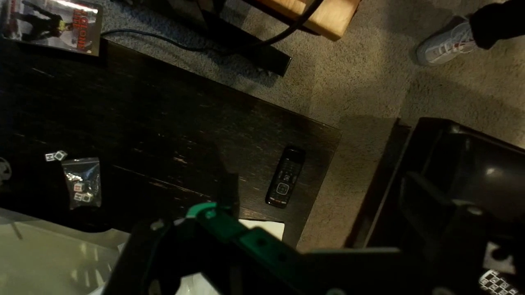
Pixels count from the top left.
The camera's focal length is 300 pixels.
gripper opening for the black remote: 0.058 metres
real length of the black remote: 0.161 metres
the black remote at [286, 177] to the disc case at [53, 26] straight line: 0.604 metres
